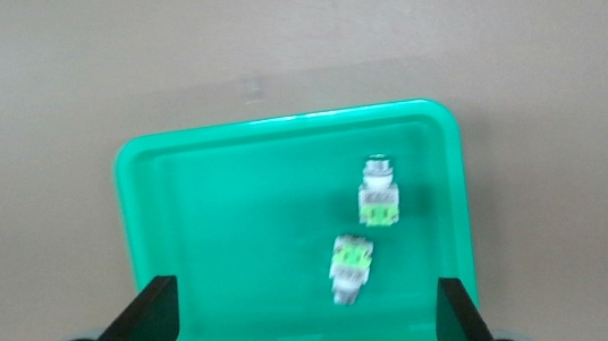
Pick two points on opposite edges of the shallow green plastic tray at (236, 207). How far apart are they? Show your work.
Physical size ≈ 33.1 cm
Edge pixels: (134, 270), (469, 226)
Size in pixels = √((469 - 134)² + (270 - 226)²) = 338 px
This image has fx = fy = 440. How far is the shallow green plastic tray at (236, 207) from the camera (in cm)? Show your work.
Distance = focal length × physical size / size in pixels = 440 × 33.1 / 338 = 43.1 cm
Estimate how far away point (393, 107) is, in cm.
41.8
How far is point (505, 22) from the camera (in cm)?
41.7
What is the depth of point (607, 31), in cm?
41.2
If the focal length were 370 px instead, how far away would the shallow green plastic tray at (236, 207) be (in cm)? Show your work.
Distance = focal length × physical size / size in pixels = 370 × 33.1 / 338 = 36.2 cm
